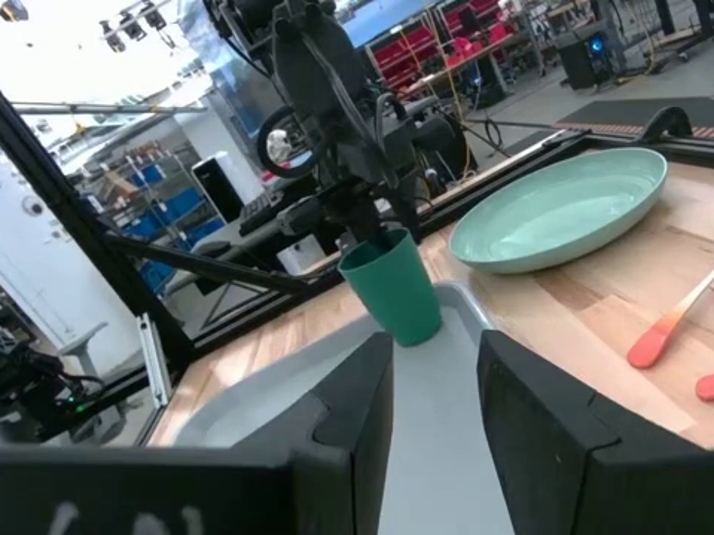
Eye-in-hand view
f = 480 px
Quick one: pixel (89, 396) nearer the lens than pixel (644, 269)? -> No.
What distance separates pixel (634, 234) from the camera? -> 46.2 cm.
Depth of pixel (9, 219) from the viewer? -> 411.8 cm.
